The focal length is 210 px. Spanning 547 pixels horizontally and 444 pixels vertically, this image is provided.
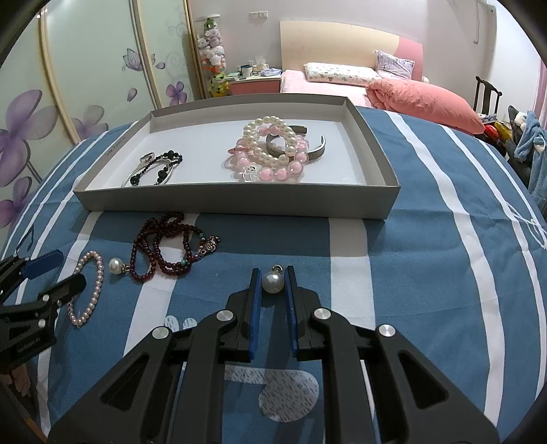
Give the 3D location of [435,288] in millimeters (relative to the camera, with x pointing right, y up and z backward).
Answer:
(114, -47, -111)

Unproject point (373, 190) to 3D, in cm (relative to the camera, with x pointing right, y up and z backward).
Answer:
(6.6, 2.1, -12.9)

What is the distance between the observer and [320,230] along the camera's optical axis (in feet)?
0.489

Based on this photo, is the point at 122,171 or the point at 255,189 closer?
the point at 255,189

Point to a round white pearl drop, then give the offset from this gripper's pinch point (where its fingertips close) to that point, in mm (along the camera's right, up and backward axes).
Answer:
(272, 281), offset (-2, 2, 11)

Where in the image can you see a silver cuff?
[307, 150]

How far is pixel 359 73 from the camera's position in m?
1.331

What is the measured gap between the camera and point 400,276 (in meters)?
0.121

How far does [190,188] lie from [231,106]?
20.4cm

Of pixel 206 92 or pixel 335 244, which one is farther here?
pixel 206 92

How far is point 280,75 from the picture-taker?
157.8 centimetres

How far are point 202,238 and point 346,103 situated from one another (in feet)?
0.855

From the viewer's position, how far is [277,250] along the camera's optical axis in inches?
5.57

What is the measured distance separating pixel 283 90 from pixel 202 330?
1615mm

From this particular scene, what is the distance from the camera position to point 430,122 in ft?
0.961

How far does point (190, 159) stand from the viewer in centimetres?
22.2

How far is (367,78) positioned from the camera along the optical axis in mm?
1297

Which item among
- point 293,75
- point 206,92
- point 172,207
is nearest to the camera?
point 172,207

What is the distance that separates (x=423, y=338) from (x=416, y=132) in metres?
0.302
